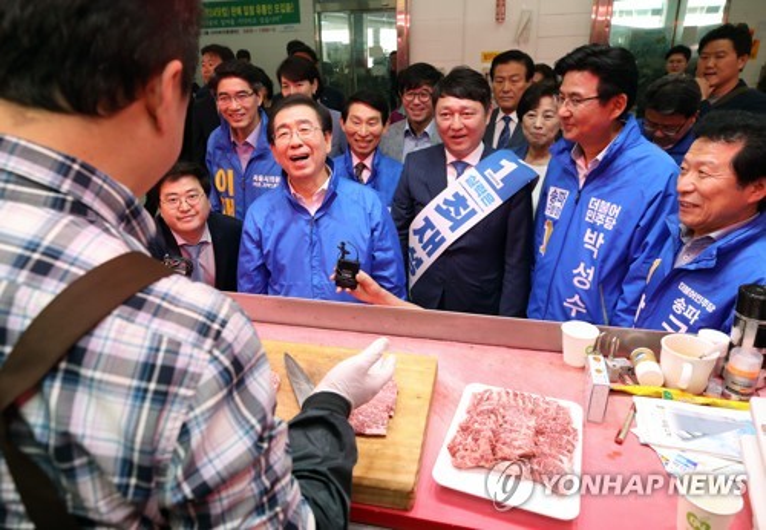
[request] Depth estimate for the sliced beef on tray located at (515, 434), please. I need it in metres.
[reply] around 1.19 m
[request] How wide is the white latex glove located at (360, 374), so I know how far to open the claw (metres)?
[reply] around 0.08 m
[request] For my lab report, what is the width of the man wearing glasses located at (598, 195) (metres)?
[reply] around 0.39 m
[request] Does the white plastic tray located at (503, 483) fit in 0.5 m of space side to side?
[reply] yes
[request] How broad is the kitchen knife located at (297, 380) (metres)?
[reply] around 0.04 m
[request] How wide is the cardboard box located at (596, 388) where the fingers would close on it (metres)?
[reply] around 0.04 m
